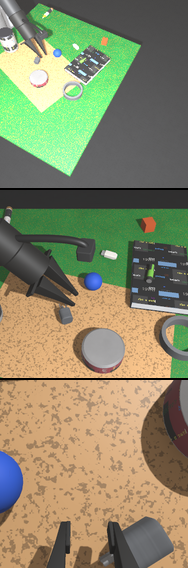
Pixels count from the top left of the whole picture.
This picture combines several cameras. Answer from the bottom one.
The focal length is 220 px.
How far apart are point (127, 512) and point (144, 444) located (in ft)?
0.176

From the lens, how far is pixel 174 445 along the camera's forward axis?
0.171 m

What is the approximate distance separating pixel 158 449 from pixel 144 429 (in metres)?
0.018

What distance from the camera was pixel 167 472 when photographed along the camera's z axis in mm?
168

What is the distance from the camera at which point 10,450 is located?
0.159m

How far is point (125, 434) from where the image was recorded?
0.168m

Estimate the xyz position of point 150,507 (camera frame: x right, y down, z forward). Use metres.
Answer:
(0.042, 0.025, 0.164)

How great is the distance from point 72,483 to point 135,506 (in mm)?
50

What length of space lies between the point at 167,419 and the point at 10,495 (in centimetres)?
12.0

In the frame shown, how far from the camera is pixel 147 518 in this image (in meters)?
0.149

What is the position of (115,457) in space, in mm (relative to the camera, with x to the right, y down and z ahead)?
(16, -12, 166)

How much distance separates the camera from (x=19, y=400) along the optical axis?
164mm

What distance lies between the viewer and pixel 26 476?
158 mm

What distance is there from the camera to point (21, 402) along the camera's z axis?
164 mm

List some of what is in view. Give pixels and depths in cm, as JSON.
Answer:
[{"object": "charger", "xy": [144, 543], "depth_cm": 13.5}]
